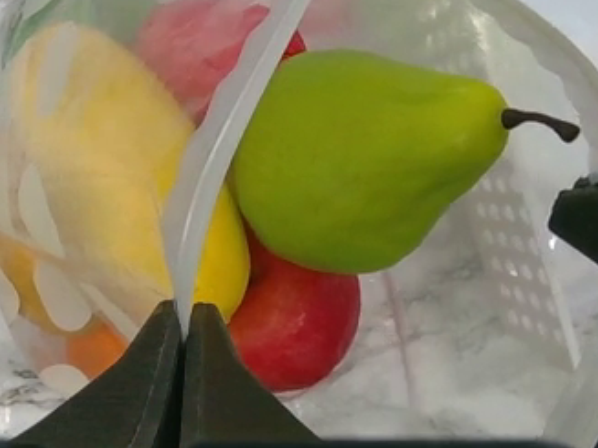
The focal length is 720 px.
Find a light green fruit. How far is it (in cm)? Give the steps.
Pixel: (364, 143)
Opposite edges: (376, 269), (425, 68)
Size in the image = sqrt((425 - 376)^2 + (269 - 68)^2) = 207 px
Real size ≈ 6.2 cm
Distance = focal length * real size / size in the image = 720 * 6.2 / 207 = 21.6 cm
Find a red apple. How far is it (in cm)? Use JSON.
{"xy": [295, 322], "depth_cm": 25.6}
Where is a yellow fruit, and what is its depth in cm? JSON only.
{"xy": [99, 130], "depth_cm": 22.7}
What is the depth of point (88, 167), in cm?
22.4
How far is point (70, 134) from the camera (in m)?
0.229
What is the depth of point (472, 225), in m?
0.393
